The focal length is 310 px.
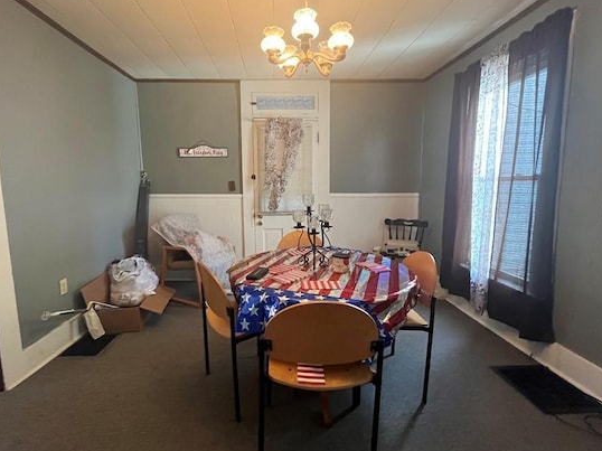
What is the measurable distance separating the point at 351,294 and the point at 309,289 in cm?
20

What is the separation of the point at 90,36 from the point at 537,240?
12.1 feet

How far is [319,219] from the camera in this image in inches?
80.3

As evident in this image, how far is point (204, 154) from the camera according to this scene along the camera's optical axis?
377cm

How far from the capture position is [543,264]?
2129 millimetres

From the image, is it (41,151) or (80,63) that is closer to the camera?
(41,151)

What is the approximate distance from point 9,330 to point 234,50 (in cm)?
275

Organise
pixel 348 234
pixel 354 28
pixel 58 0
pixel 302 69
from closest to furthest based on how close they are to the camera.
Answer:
pixel 58 0
pixel 354 28
pixel 302 69
pixel 348 234

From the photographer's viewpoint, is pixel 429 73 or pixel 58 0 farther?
pixel 429 73

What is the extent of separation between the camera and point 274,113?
3.76 meters

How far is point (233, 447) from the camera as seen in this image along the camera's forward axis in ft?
4.90

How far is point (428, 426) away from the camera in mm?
1669

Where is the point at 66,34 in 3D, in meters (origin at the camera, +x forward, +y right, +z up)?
(2.30, -1.86, 1.52)

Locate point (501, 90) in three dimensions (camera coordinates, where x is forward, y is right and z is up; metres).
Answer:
(2.49, 1.56, 1.06)

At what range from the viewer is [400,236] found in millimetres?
3998

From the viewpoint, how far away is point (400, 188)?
4032 millimetres

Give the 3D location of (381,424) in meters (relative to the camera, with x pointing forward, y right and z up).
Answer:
(1.68, 0.41, -1.04)

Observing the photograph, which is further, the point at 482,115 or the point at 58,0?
the point at 482,115

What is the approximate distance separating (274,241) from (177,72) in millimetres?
2277

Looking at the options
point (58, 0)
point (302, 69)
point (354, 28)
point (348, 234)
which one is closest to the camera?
point (58, 0)

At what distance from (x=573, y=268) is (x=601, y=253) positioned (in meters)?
0.20

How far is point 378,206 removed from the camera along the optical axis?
4056 millimetres

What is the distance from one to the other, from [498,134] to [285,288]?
2.17 metres
